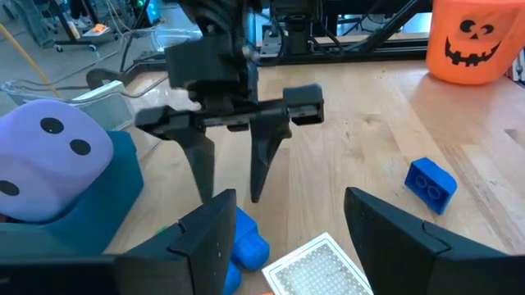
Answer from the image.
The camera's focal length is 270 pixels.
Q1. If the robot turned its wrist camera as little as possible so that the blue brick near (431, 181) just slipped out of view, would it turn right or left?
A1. left

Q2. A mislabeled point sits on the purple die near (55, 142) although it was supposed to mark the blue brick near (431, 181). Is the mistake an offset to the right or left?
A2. left

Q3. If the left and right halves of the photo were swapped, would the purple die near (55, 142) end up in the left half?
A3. no

